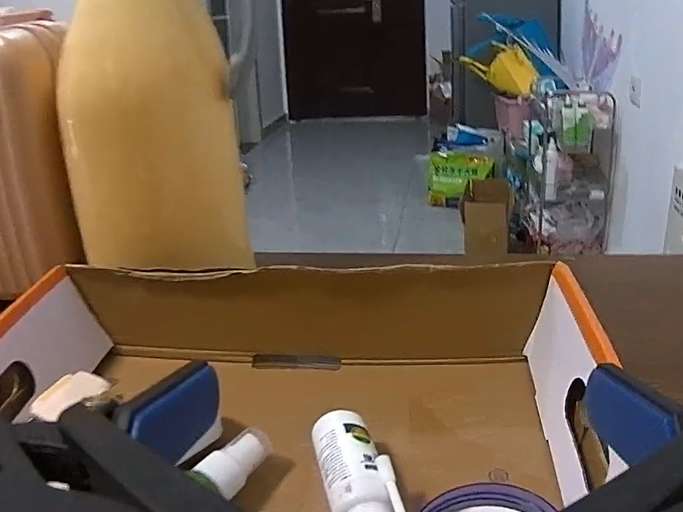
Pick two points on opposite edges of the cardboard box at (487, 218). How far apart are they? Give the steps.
Actual size: about 17.4 cm
Edges: (461, 216), (508, 220)
Size in pixels = sqrt((508 - 461)^2 + (220 - 216)^2) = 47 px
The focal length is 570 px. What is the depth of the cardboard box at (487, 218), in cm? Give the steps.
Depth = focal length * actual size / size in pixels = 570 * 17.4 / 47 = 211.0 cm
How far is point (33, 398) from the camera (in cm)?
27.2
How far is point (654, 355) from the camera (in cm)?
35.2
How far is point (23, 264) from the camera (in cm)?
38.9
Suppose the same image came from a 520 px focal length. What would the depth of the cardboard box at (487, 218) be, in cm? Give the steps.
Depth = focal length * actual size / size in pixels = 520 * 17.4 / 47 = 192.5 cm
